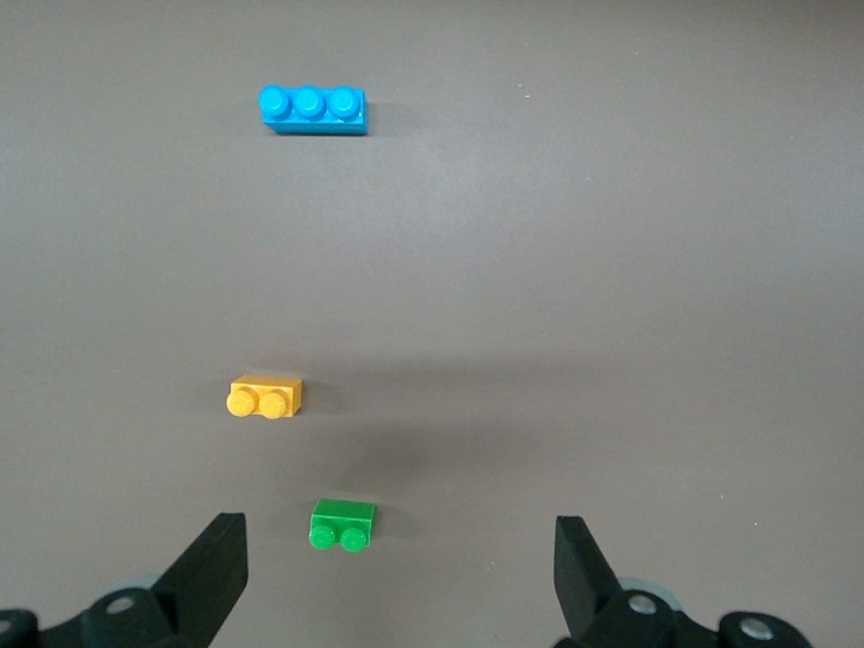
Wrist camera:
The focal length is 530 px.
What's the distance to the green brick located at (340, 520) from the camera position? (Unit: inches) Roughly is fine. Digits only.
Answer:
21
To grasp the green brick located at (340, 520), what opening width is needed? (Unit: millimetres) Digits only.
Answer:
65
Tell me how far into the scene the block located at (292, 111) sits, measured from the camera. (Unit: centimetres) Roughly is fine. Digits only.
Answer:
48
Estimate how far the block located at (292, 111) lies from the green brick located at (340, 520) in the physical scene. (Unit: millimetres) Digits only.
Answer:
405
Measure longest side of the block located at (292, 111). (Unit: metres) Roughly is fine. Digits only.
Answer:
0.09
